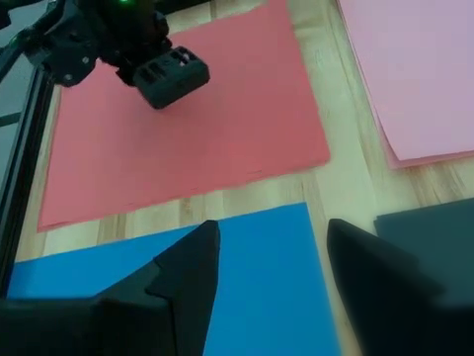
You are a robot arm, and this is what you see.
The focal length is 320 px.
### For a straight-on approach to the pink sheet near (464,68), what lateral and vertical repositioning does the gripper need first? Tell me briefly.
Needs 18.9 cm right and 5.3 cm up to point at the pink sheet near (464,68).

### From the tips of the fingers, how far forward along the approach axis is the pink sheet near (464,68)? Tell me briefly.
21.4 cm along the approach axis.

